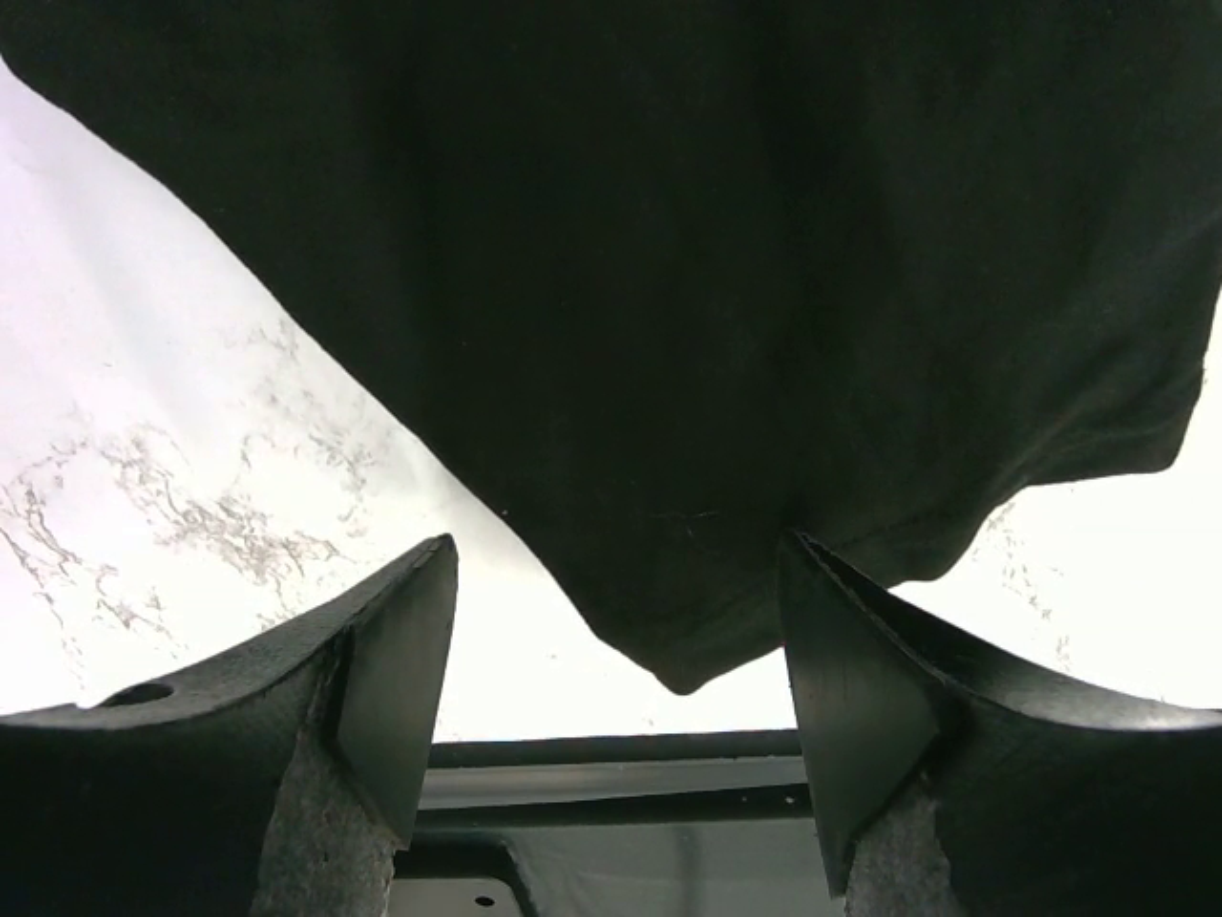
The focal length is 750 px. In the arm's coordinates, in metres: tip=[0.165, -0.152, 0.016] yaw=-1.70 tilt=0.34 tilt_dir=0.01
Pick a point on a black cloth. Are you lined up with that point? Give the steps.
Black cloth: at (707, 276)
Spot straight below the gripper: (615, 534)
Offset right in the picture ≈ 0.016 m
Offset up in the picture ≈ 0.056 m
Picture right, in the arm's axes = (cos(yaw), sin(yaw)) = (cos(-1.70), sin(-1.70)) = (-0.129, -0.992)
Picture up, in the arm's axes = (-sin(yaw), cos(yaw)) = (0.992, -0.129)
Move = offset right × picture right + offset up × picture up = 0.016 × (-0.129, -0.992) + 0.056 × (0.992, -0.129) = (0.053, -0.023) m
New position = tip + move = (0.165, -0.152) + (0.053, -0.023) = (0.218, -0.175) m
Distance to move = √(0.053² + (-0.023)²) = 0.058 m
Lined up (within 0.02 m)? 0.058 ≥ 0.02, so no
